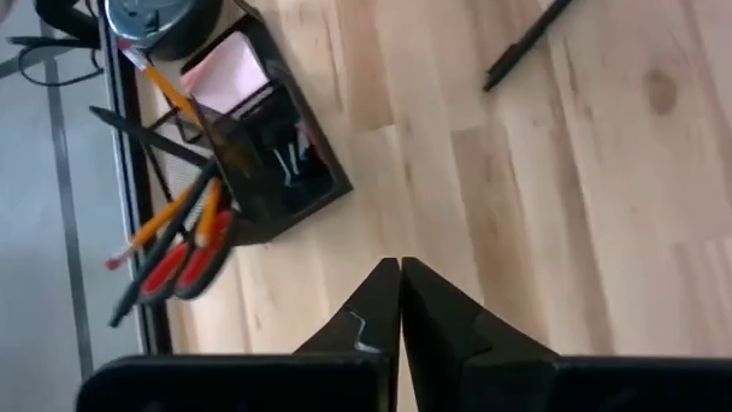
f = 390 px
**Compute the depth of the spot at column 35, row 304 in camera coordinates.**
Depth: 173.9 centimeters.

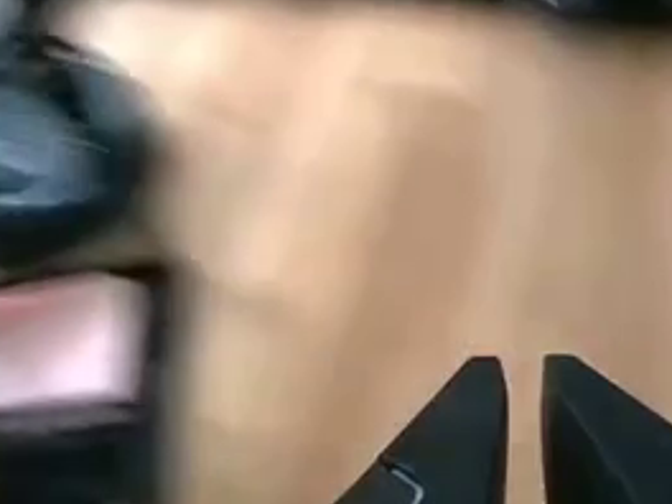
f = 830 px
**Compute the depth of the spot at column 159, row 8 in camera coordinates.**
Depth: 56.7 centimeters.

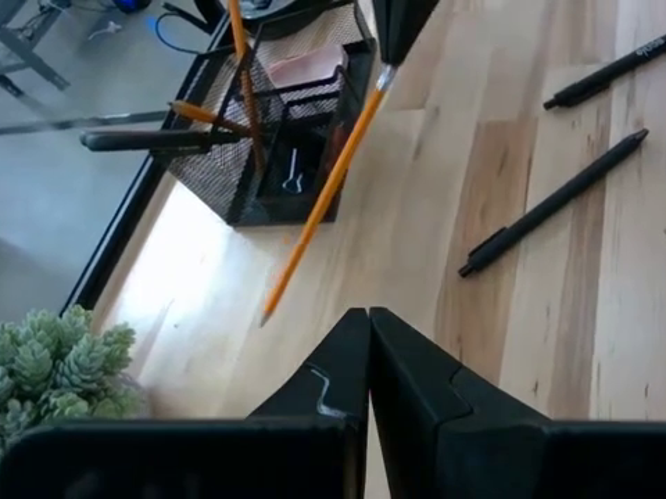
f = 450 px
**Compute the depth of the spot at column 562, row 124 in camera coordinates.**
Depth: 30.7 centimeters.

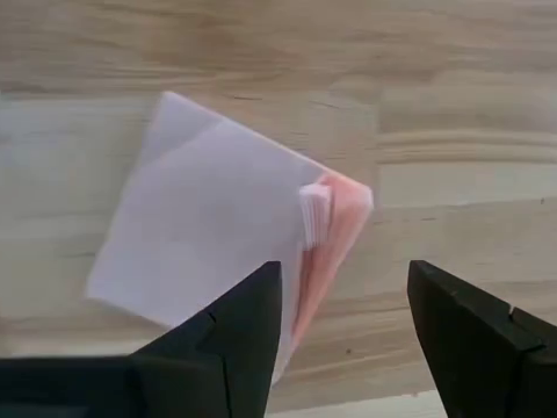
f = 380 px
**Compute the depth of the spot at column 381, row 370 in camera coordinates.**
Depth: 16.2 centimeters.

